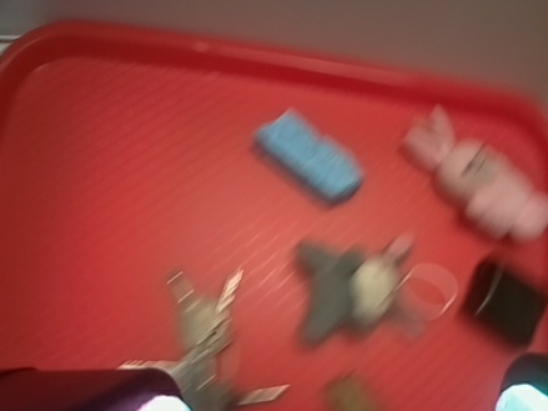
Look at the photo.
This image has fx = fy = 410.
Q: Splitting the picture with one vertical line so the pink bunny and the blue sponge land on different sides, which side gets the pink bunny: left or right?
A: Right.
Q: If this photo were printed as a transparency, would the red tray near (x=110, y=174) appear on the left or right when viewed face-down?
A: Right.
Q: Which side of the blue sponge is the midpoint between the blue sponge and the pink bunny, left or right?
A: Right.
